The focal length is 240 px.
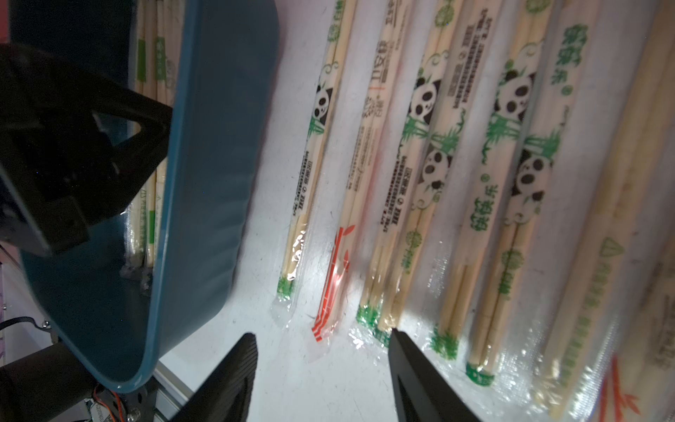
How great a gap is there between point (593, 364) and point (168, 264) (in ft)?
0.60

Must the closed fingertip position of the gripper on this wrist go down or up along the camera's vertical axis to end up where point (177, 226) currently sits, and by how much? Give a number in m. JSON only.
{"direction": "up", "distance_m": 0.044}

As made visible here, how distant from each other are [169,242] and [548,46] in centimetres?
17.3

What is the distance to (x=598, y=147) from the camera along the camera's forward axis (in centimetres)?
8.9

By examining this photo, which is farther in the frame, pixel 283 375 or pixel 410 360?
pixel 283 375

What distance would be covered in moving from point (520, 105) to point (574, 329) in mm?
87

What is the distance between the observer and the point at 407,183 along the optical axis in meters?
0.12

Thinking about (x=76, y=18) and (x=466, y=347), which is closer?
(x=466, y=347)

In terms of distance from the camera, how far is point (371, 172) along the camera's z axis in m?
0.12

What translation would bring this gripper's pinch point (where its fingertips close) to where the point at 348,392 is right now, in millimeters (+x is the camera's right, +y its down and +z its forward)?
(12, 54, 51)

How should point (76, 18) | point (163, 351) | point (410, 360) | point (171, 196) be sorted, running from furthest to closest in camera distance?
point (76, 18)
point (163, 351)
point (171, 196)
point (410, 360)

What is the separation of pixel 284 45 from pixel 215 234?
4.32 inches

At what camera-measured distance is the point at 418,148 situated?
11.2cm

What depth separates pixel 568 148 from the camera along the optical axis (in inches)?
3.66

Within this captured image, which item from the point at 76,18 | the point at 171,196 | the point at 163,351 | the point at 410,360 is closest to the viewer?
the point at 410,360

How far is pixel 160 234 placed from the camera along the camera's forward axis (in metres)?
0.10

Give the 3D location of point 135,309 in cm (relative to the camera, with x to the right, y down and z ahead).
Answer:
(-14.8, 7.1, 18.2)

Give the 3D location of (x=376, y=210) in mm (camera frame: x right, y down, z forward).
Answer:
(26, 0, 128)

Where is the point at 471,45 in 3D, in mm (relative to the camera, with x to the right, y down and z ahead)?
(61, -65, 100)

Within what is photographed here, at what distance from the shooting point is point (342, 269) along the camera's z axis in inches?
5.27

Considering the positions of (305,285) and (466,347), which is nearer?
(466,347)

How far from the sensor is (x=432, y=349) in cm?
12.1

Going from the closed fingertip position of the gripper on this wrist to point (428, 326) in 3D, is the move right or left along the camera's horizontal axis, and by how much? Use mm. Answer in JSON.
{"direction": "right", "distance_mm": 51}

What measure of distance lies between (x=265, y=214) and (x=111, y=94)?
0.324 ft

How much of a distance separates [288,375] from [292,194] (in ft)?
0.39

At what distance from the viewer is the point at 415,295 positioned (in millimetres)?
125

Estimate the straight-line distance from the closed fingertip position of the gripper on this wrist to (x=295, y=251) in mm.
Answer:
63
